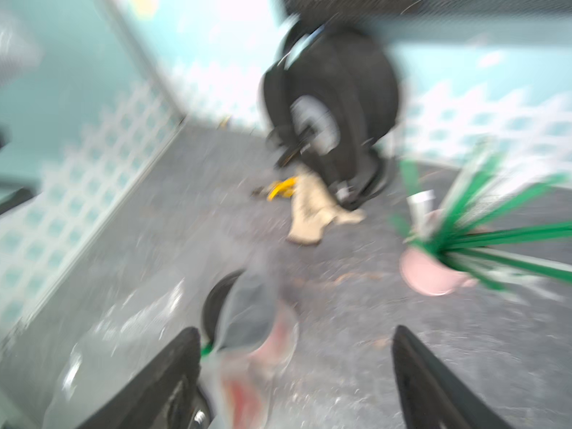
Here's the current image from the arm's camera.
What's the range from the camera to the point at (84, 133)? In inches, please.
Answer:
24.6 inches
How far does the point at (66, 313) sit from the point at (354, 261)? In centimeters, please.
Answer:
61.2 centimeters
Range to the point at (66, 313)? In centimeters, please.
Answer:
53.8 centimeters
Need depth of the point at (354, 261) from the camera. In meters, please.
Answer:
0.474 meters
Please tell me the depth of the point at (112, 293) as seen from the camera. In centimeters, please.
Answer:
54.2 centimeters
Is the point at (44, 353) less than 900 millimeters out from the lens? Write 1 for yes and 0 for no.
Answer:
1
